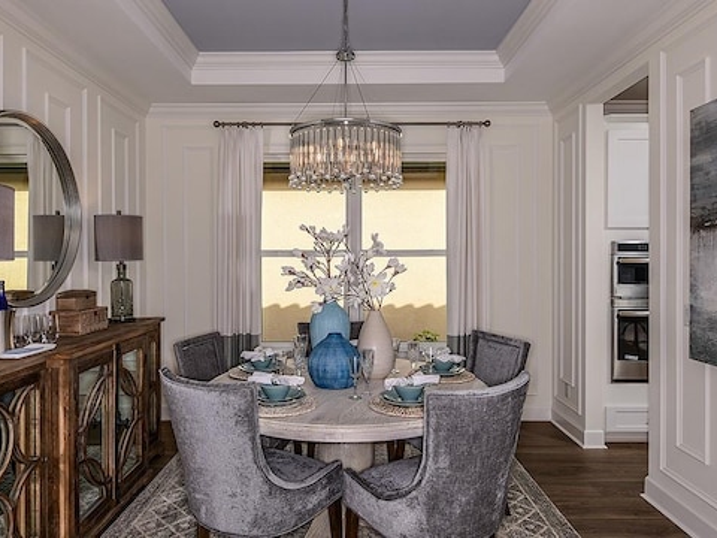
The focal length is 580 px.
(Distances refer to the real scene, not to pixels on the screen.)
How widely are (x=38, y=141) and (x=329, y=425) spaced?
2.17 meters

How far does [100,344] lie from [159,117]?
262cm

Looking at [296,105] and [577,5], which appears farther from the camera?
[296,105]

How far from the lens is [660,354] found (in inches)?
127

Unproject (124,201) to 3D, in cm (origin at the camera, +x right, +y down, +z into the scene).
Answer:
(-177, -51, 428)

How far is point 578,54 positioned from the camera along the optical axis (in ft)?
12.3

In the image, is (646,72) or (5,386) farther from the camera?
(646,72)

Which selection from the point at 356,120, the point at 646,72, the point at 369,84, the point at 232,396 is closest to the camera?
the point at 232,396

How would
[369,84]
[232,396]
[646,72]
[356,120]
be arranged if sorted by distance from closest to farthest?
[232,396], [356,120], [646,72], [369,84]

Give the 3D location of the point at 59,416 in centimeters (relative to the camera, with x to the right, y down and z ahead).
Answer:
(-130, 64, 244)

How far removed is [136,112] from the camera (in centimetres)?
453

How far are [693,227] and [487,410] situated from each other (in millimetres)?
1513

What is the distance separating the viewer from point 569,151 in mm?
4562

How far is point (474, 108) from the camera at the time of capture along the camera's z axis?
16.0ft

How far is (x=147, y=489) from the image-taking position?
332 centimetres

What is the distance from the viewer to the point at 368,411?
2299 mm

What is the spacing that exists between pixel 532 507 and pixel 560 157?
109 inches

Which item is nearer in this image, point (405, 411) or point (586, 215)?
point (405, 411)

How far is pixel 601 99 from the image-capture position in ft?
13.4

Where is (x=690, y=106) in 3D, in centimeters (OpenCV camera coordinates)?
(163, -80, 294)

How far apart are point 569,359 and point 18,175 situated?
395 cm

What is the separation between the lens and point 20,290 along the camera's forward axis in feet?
9.02

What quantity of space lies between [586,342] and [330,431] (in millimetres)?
2782
